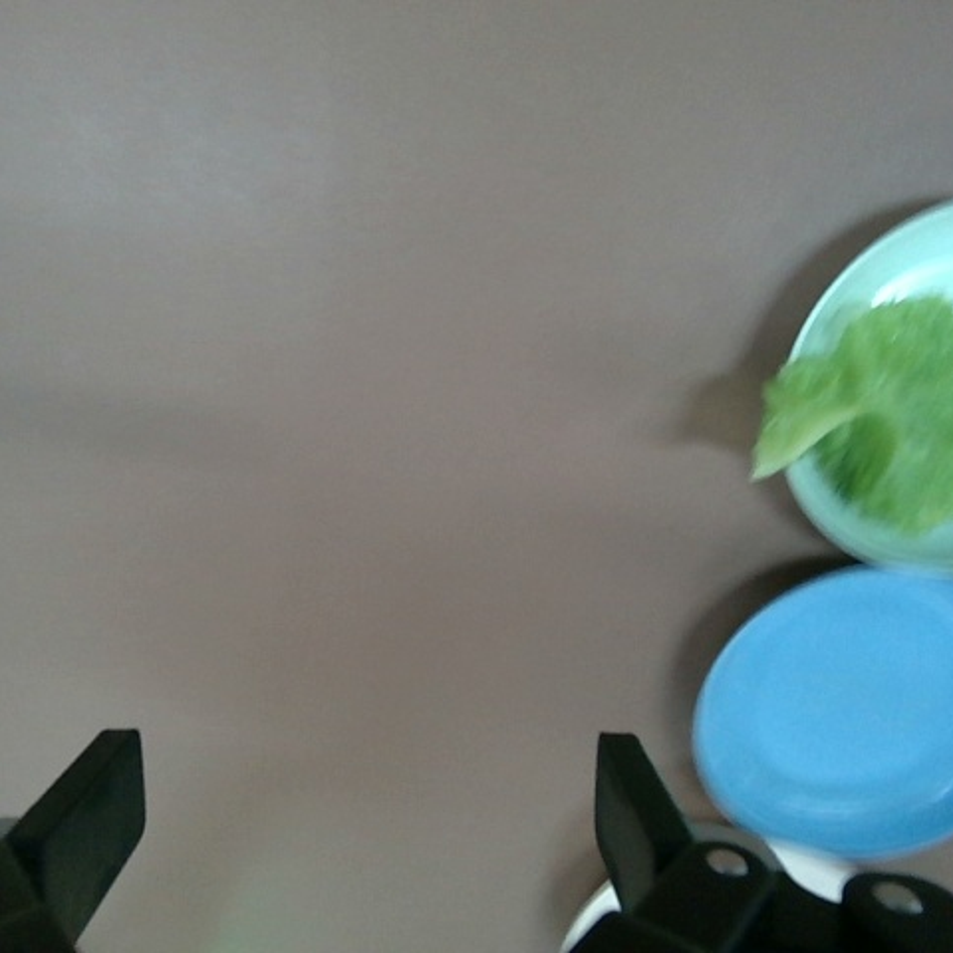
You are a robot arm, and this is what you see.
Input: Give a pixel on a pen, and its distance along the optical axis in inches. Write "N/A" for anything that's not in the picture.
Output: N/A
